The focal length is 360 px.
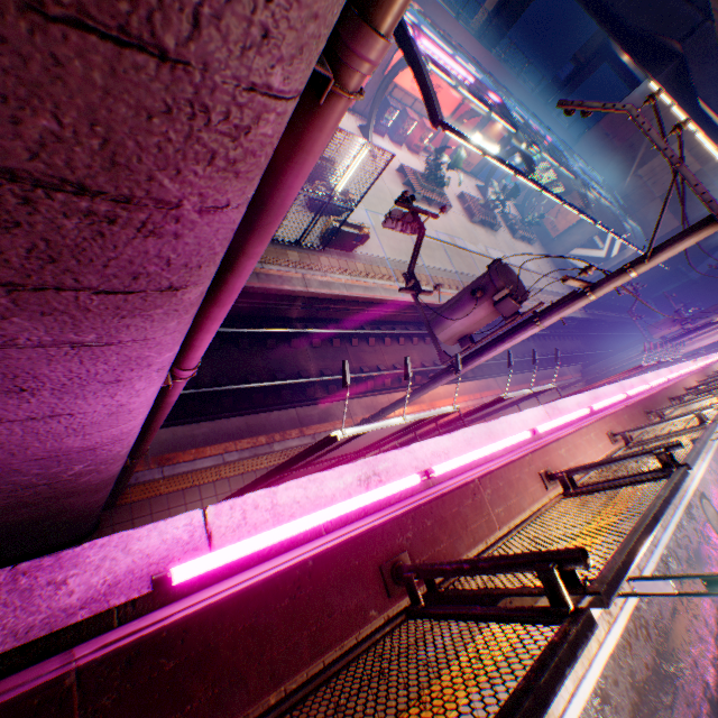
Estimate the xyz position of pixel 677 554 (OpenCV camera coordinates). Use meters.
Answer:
(7.11, 4.38, 8.02)

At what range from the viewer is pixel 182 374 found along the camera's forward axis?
9.68ft

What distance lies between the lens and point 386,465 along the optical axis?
386 cm

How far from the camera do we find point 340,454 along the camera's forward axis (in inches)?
270

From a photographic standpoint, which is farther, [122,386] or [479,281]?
[479,281]

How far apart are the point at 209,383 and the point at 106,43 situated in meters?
11.3

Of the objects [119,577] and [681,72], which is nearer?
[119,577]

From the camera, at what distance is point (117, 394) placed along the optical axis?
1986 millimetres

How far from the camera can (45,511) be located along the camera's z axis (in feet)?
12.6

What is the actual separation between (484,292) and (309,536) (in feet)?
15.6

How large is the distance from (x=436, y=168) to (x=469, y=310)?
66.1 feet

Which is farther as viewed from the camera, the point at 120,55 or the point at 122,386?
the point at 122,386

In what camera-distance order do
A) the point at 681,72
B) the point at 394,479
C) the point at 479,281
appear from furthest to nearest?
the point at 681,72
the point at 479,281
the point at 394,479

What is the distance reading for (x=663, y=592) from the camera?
4410 millimetres

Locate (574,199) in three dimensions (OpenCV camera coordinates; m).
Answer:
(20.40, -15.10, 33.91)

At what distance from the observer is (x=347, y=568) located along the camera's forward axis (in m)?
2.29

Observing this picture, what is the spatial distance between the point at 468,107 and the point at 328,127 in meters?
31.6

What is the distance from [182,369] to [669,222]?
39.6 meters

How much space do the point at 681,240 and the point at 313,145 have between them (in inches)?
202

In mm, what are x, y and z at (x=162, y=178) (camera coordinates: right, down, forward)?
(-520, -476, 949)

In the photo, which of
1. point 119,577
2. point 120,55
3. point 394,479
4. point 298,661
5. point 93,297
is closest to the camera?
point 120,55

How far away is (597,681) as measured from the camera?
15.8ft

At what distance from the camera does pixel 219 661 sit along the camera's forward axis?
1.72 m
